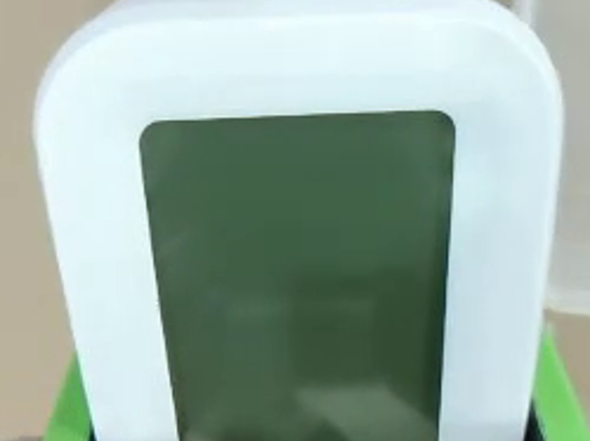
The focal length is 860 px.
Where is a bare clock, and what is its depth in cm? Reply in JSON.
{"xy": [296, 248], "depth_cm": 10.3}
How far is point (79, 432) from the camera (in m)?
0.115
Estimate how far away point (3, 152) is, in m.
0.541
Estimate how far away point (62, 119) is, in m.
0.097
